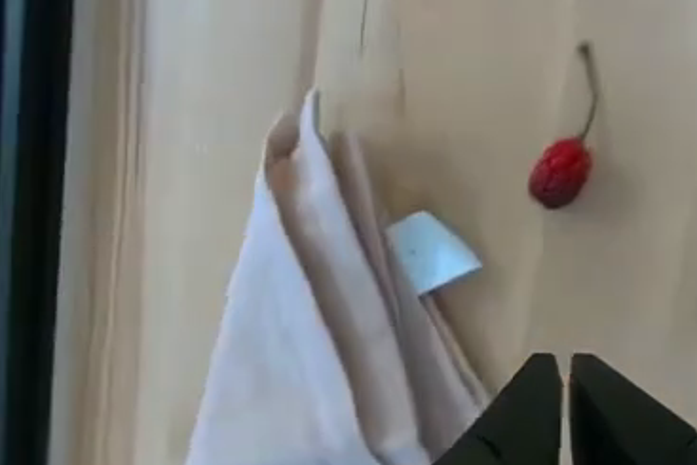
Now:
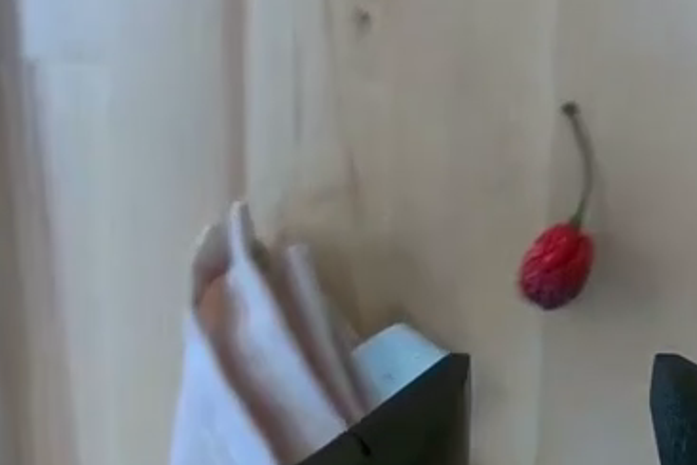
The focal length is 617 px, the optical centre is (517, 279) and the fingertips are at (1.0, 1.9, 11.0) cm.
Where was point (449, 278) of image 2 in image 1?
[471, 177]
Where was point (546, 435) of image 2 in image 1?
[537, 314]
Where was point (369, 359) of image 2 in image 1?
[399, 237]
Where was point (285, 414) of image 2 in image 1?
[329, 270]
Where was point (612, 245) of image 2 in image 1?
[607, 161]
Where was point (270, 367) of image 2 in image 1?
[322, 229]
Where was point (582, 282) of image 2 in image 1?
[579, 189]
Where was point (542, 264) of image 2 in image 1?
[548, 172]
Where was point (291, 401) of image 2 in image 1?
[335, 259]
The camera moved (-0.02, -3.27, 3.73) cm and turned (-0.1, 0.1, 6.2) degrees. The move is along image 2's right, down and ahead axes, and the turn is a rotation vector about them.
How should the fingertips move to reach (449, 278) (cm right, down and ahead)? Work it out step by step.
Match in image 1: (471, 177)
Lens distortion: small
Without the rotation = (471, 177) rotated by (0.1, -0.1, -6.2) degrees = (459, 182)
Parallax in y = 182 − 278 = -96 px
Pixels from centre = 182 − 279 = -97 px
Depth = (focal length × move down − pixels from centre × move ahead) ÷ parallax = (617 × (-3.27) − (-97) × 3.73) ÷ (-96) = (-2017.59 − (-361.81)) ÷ (-96) = -1655.78 ÷ (-96) = 17.2 cm
Right of the camera = (x − centre x) × depth ÷ focal length = (449 − 517) × 17.2 ÷ 617 = -1.9 cm
Down from the camera = (y − centre y) × depth ÷ focal length = (278 − 279) × 17.2 ÷ 617 = 0.0 cm
From the fingertips = (right, down, depth) − fingertips = (-1.9, 0.0, 17.2) − (1.0, 1.9, 11.0) = (-2.9, -1.9, 6.2) cm
Would closing now pinch that exact spot? no
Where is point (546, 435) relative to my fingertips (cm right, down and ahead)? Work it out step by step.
Match in image 1: (537, 314)
Lens distortion: small
Without the rotation = (537, 314) rotated by (0.1, -0.1, -6.2) degrees = (540, 311)
Parallax in y = 311 − 435 = -124 px
Pixels from centre = 311 − 279 = 32 px
Depth = (focal length × move down − pixels from centre × move ahead) ÷ parallax = (617 × (-3.27) − 32 × 3.73) ÷ (-124) = (-2017.59 − 119.36) ÷ (-124) = -2136.95 ÷ (-124) = 17.2 cm
Right of the camera = (x − centre x) × depth ÷ focal length = (546 − 517) × 17.2 ÷ 617 = 0.8 cm
Down from the camera = (y − centre y) × depth ÷ focal length = (435 − 279) × 17.2 ÷ 617 = 4.3 cm
From the fingertips = (right, down, depth) − fingertips = (0.8, 4.3, 17.2) − (1.0, 1.9, 11.0) = (-0.2, 2.4, 6.2) cm
Would closing now pinch that exact spot? no
